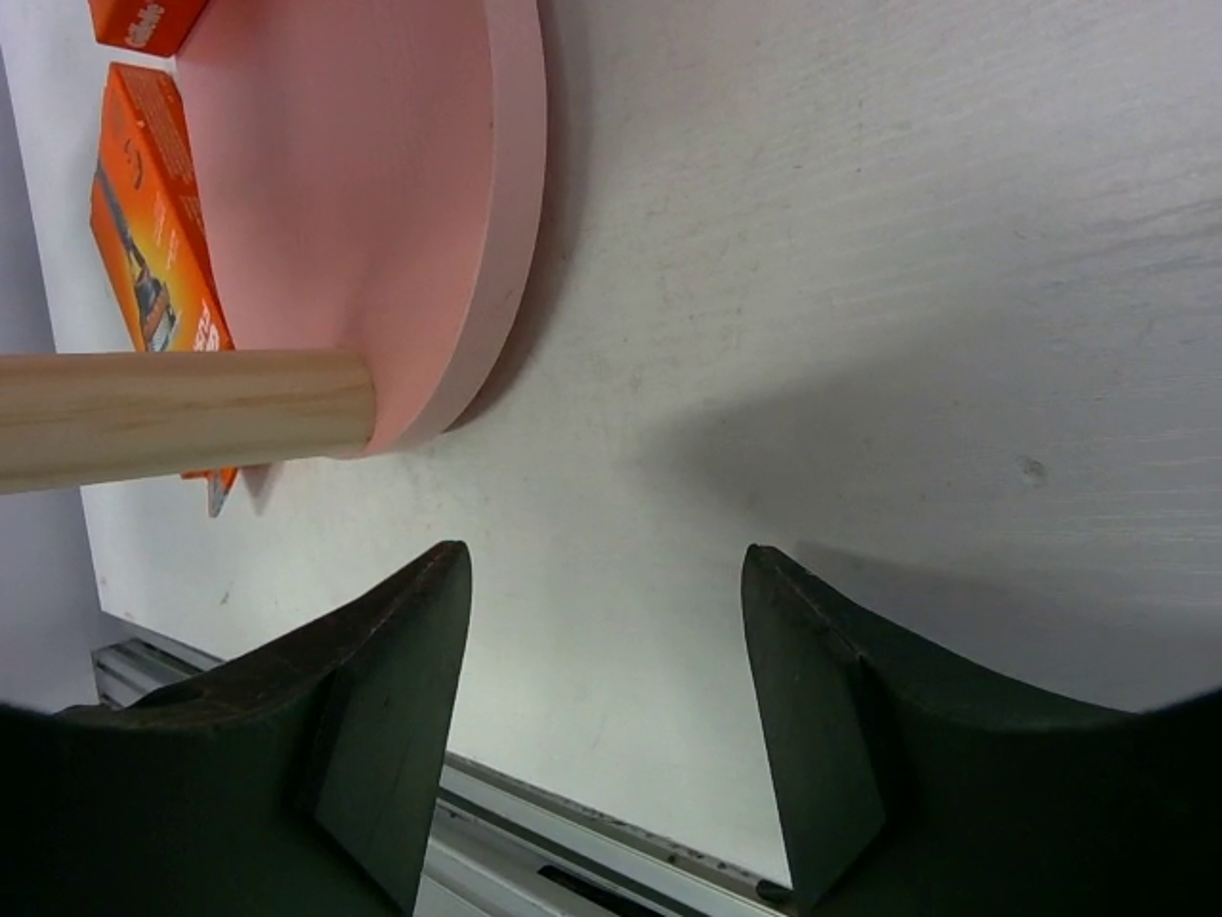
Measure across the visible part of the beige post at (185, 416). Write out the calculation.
Actual size ~ 2.7 cm
Opposite edges: (184, 353), (187, 468)
Apparent size = sqrt((187 - 184)**2 + (468 - 353)**2) = 115 px
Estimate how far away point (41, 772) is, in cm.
4.4
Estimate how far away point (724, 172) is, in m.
0.151
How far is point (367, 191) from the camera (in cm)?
19.3
